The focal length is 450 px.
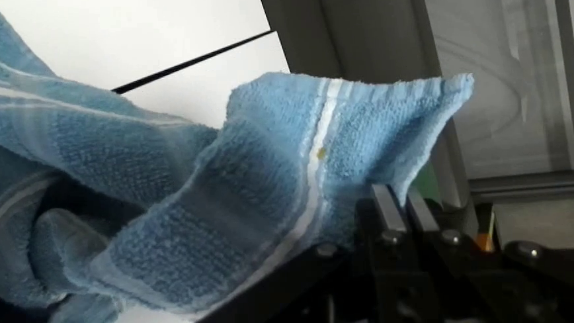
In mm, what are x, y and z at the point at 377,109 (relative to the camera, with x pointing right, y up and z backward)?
(33, 19, -164)

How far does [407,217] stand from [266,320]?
7.4 centimetres

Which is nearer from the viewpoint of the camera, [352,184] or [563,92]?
[352,184]

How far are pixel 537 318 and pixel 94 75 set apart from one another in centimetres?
35.7

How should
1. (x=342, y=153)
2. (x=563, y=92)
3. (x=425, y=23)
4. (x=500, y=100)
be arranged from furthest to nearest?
1. (x=500, y=100)
2. (x=563, y=92)
3. (x=425, y=23)
4. (x=342, y=153)

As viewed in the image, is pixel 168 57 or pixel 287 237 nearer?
pixel 287 237

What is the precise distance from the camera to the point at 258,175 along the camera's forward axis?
16.6 centimetres

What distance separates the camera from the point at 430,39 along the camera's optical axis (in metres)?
1.504

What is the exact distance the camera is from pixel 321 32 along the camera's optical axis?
1.514 m

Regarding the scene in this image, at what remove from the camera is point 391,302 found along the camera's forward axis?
0.091 m

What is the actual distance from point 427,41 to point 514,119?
0.823 meters

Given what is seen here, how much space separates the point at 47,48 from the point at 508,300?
0.346m

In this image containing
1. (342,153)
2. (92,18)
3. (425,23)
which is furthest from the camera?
(425,23)

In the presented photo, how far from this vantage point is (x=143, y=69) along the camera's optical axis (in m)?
0.406

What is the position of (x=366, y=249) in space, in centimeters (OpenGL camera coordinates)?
(2.1, -2.4, -12.0)

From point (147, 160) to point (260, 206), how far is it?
0.053 meters

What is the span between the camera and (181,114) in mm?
438

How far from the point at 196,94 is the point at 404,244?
1.221 ft

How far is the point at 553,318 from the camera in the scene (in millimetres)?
84

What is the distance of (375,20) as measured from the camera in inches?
58.14

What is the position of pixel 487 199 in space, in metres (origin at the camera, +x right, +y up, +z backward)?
(0.966, -0.183, -2.140)

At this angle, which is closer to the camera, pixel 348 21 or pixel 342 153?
pixel 342 153

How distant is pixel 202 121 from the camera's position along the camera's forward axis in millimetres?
462
